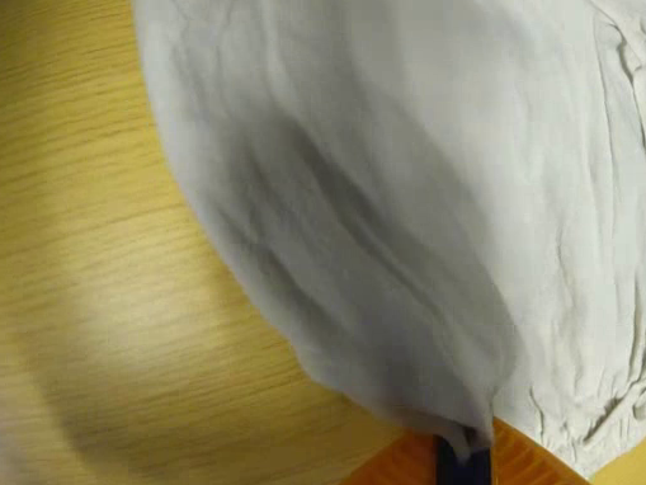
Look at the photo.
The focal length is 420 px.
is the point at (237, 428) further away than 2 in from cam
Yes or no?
Yes.
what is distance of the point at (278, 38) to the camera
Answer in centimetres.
11.9 cm.
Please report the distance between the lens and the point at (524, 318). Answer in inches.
5.4 in.
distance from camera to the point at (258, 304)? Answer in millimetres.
119 mm.
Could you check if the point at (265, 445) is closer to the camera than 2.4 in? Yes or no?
No.
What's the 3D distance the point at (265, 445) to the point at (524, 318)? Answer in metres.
0.107 m.
